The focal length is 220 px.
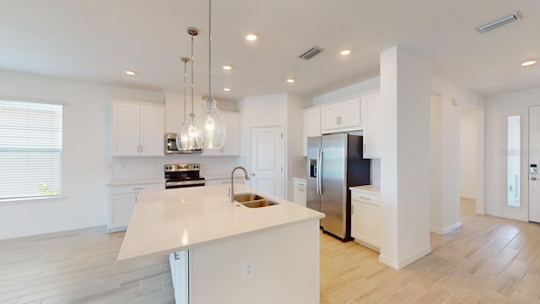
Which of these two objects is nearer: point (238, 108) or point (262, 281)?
point (262, 281)

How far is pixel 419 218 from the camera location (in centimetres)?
288

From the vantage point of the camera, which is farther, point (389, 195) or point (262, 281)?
point (389, 195)

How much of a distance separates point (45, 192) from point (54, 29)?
3.01m

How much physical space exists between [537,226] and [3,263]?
834 cm

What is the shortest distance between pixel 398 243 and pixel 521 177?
389 cm

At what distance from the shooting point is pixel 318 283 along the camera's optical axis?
1.93 metres

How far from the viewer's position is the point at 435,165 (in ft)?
12.2

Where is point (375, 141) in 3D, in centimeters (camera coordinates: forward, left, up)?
(329, -158, 16)

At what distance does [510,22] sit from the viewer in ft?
6.79

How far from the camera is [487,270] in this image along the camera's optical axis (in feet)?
8.35

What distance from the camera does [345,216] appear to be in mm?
3369

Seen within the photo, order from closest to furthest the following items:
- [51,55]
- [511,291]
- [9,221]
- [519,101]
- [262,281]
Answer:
[262,281] → [511,291] → [51,55] → [9,221] → [519,101]

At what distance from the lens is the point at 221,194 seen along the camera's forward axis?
2.71 m

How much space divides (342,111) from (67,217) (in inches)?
205

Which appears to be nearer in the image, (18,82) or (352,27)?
(352,27)

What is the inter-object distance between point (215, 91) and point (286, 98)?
1482 mm

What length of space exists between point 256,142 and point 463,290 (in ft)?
12.6

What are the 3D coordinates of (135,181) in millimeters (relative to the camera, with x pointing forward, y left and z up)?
(4082, 2505, -542)

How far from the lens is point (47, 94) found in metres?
3.78

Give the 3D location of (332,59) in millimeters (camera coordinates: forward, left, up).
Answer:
(2977, -853, 1254)

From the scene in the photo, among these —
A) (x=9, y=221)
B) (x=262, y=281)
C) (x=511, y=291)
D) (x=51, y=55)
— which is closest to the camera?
(x=262, y=281)

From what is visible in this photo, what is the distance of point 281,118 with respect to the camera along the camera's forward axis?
466cm
